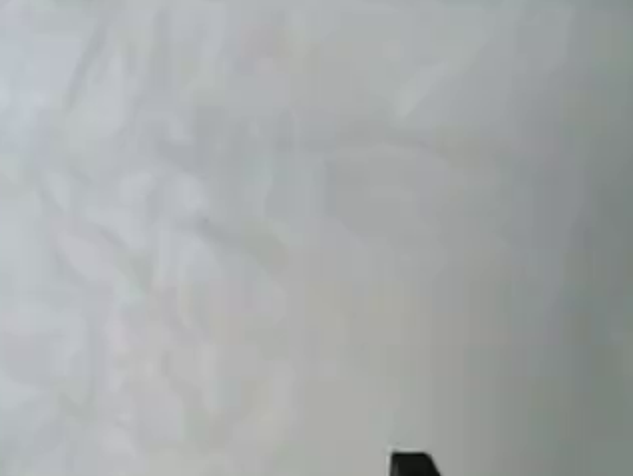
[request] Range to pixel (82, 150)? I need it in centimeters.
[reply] 47.4 cm
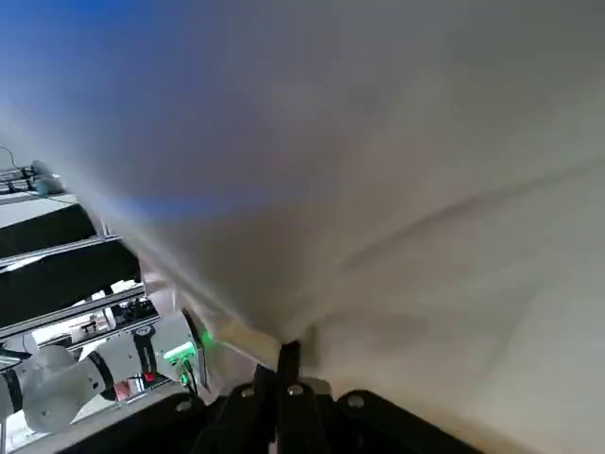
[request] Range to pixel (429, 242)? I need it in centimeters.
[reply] 17.0 cm
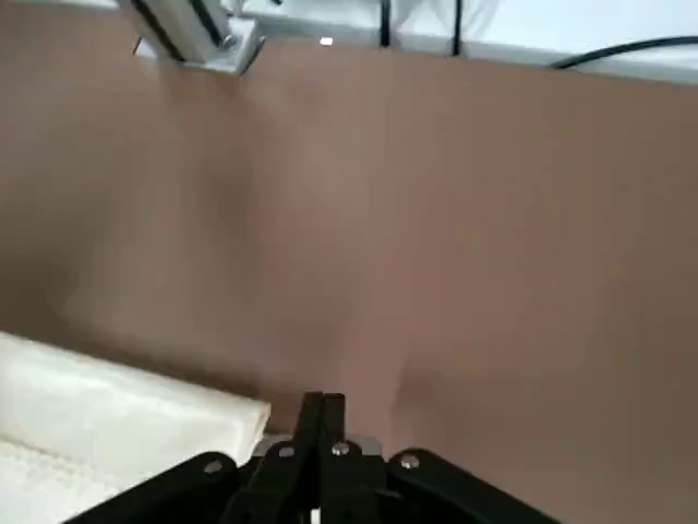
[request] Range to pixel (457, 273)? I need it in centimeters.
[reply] 20.9 cm
